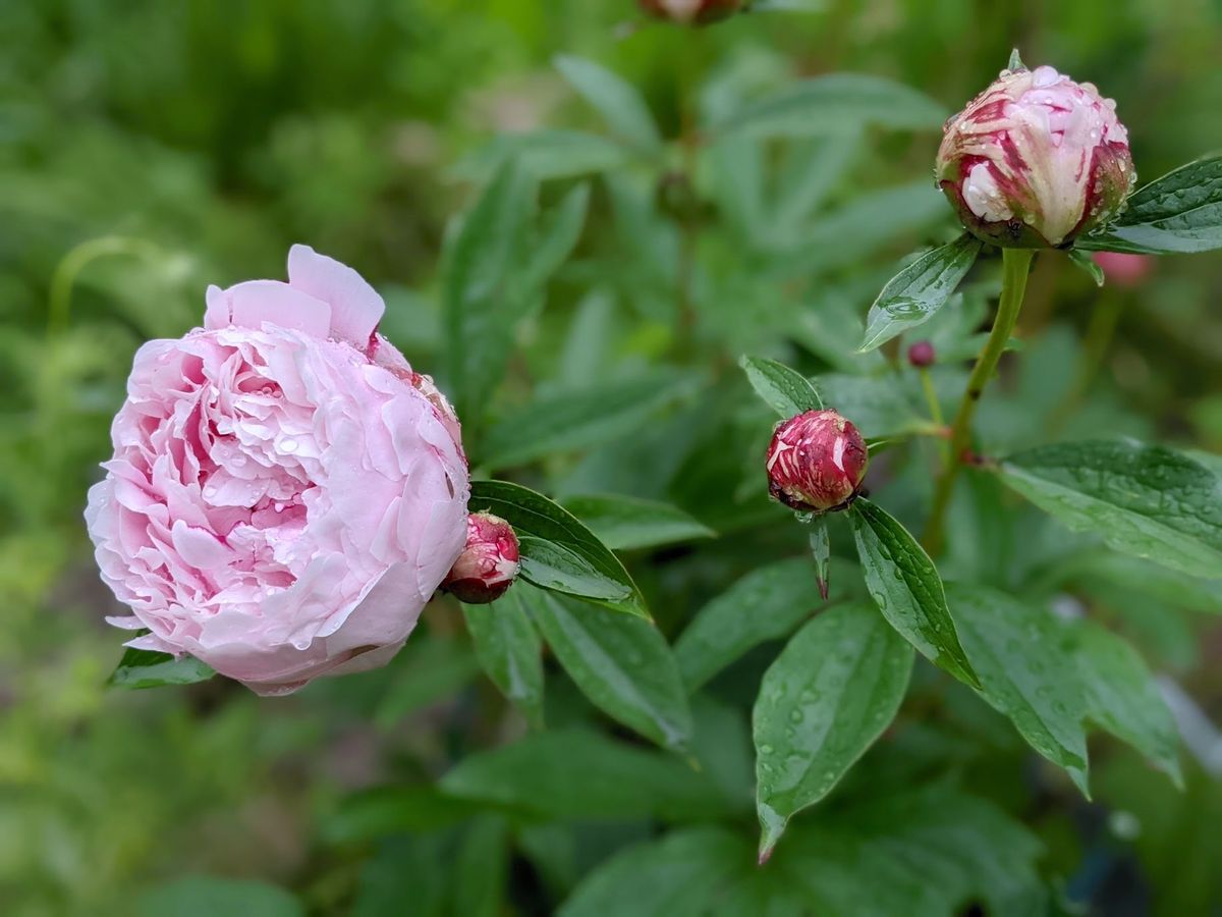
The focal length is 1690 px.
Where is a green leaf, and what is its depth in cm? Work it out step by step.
Position in the image: (585, 778)
Endpoints: (452, 769), (723, 796)
Size in the image = √((723 - 452)² + (796 - 769)²) = 272 px
True size ≈ 8.9 cm
Distance = focal length × true size / size in the image = 1690 × 8.9 / 272 = 55.3 cm
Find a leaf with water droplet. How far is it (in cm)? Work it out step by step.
Position in the image: (823, 708)
Endpoints: (762, 857), (874, 610)
Size in the image = √((874 - 762)² + (857 - 610)²) = 271 px
True size ≈ 6.7 cm
Distance = focal length × true size / size in the image = 1690 × 6.7 / 271 = 41.8 cm
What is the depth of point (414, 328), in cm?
70.1
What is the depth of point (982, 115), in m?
0.372
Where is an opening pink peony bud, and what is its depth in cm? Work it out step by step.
Position in the image: (280, 484)
Endpoints: (246, 683), (317, 253)
Size in the image = √((317 - 246)² + (683 - 253)²) = 436 px
True size ≈ 9.6 cm
Distance = focal length × true size / size in the image = 1690 × 9.6 / 436 = 37.2 cm
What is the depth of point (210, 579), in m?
0.374
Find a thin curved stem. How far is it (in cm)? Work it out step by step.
Position in the image: (977, 385)
Endpoints: (928, 549), (1025, 249)
Size in the image = √((1025 - 928)² + (549 - 249)²) = 315 px
True size ≈ 7.8 cm
Distance = focal length × true size / size in the image = 1690 × 7.8 / 315 = 41.8 cm
